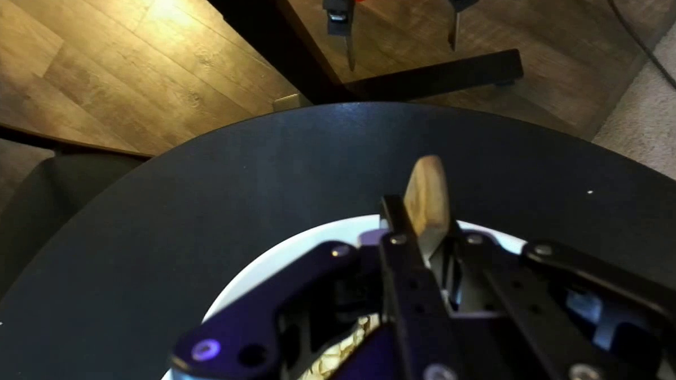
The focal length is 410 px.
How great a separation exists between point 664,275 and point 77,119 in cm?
158.3

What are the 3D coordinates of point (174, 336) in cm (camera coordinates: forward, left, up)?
(45.0, 17.7, -15.9)

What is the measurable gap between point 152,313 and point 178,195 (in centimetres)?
13.2

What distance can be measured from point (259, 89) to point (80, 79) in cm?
63.8

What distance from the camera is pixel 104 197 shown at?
47.7cm

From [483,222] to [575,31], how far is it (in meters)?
0.97

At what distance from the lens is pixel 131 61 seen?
1363 millimetres

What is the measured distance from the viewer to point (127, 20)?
4.510ft

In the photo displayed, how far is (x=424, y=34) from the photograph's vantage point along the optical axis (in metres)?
1.18

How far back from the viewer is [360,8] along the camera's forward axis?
4.007 feet

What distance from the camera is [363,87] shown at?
114.6 cm

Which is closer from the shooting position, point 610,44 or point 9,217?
point 9,217

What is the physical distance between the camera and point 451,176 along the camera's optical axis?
1.328 feet

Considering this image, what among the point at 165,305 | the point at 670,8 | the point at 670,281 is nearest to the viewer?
the point at 670,281

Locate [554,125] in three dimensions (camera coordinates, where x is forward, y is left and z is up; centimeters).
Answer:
(109.3, -57.6, 17.2)

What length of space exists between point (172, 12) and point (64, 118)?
0.52 meters

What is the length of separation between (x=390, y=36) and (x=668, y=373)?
1214 millimetres

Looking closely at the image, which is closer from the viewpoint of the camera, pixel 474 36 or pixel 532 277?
pixel 532 277

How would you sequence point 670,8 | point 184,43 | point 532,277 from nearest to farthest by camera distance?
point 532,277
point 670,8
point 184,43

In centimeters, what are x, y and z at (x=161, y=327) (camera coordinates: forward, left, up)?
(45.4, 19.3, -15.0)

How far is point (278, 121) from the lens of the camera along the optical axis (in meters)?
0.44

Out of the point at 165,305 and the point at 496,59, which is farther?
the point at 496,59

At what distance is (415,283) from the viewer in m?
0.10
